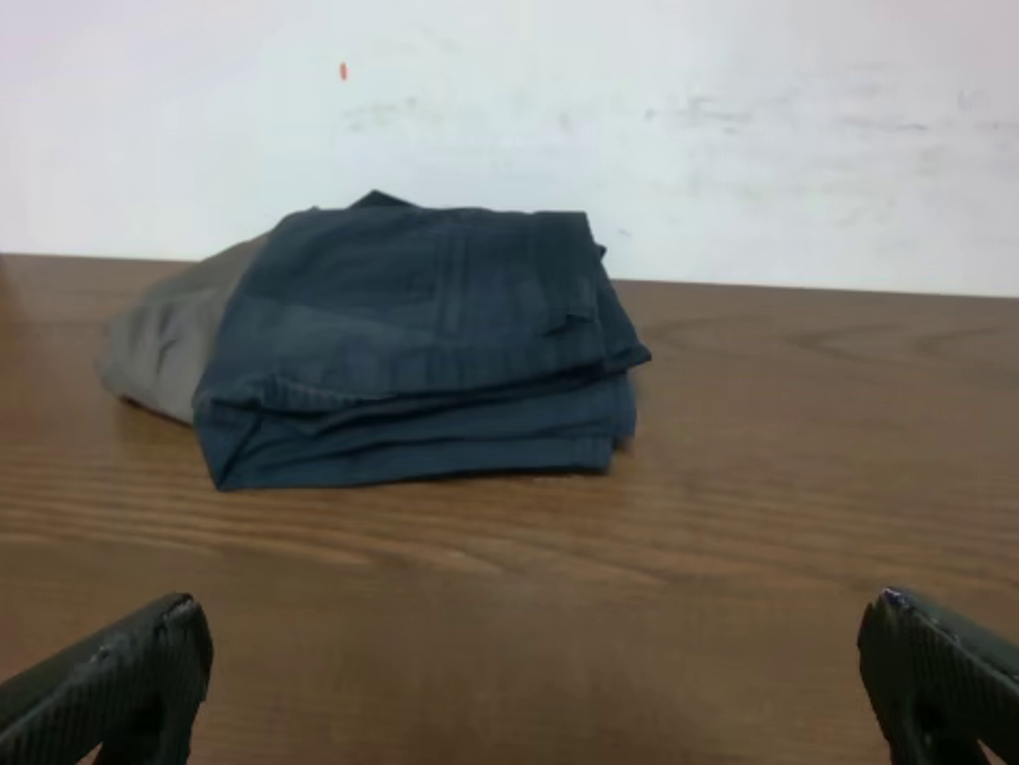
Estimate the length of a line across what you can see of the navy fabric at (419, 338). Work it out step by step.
Real size ≈ 23.9 cm
Edges: (215, 349), (631, 327)
Size in the image = √((631 - 215)² + (349 - 327)²) = 417 px
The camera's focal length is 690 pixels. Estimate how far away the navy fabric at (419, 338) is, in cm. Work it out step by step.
Depth = focal length · real size / size in the image = 690 · 23.9 / 417 = 39.5 cm
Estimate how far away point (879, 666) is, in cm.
9.0
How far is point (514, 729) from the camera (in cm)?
25.4
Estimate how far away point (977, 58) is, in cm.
49.7
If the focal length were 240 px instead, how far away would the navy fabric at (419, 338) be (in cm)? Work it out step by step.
Depth = focal length · real size / size in the image = 240 · 23.9 / 417 = 13.8 cm
